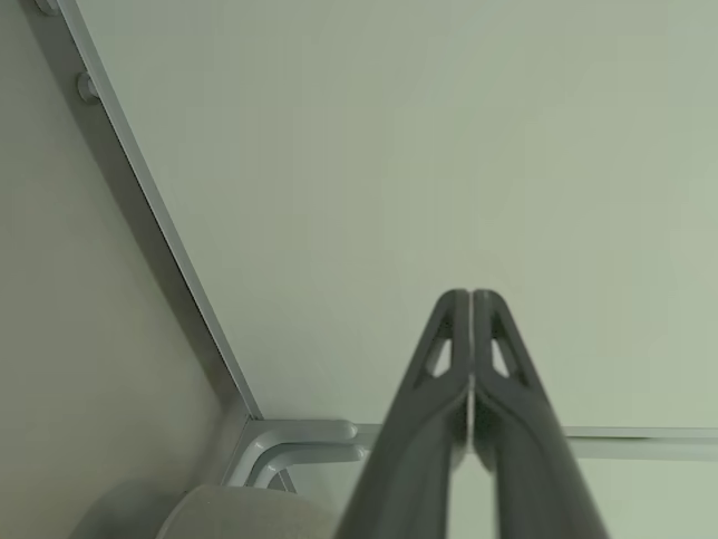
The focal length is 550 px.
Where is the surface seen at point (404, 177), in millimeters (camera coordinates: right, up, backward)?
(53, 104, -616)

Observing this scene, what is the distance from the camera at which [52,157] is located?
661mm

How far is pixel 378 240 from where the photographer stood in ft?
2.209

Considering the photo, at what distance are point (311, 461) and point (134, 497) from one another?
0.929 ft

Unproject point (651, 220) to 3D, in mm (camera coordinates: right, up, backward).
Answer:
(328, 56, -564)

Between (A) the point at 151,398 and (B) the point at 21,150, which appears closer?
(B) the point at 21,150

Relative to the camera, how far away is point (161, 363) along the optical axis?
827 millimetres

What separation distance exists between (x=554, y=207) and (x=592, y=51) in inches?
6.72

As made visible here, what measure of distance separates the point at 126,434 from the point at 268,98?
468 mm

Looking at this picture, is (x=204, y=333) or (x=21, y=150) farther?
(x=204, y=333)

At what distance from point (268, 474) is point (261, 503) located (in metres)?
0.250

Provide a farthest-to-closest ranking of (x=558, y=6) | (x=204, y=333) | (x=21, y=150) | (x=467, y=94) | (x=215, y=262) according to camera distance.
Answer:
1. (x=204, y=333)
2. (x=215, y=262)
3. (x=21, y=150)
4. (x=467, y=94)
5. (x=558, y=6)

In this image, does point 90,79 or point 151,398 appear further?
point 151,398

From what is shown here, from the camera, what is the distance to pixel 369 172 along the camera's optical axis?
2.037 feet

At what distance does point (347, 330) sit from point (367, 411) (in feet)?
0.552

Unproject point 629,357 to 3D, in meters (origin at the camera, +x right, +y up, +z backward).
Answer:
(0.368, -0.121, -0.689)

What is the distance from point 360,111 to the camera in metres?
0.582

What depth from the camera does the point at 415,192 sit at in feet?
2.042

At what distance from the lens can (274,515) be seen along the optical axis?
68.4 centimetres

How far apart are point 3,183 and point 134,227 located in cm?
19.6

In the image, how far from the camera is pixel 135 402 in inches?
30.38

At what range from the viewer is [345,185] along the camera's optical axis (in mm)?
639

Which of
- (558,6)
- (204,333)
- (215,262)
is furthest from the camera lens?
(204,333)
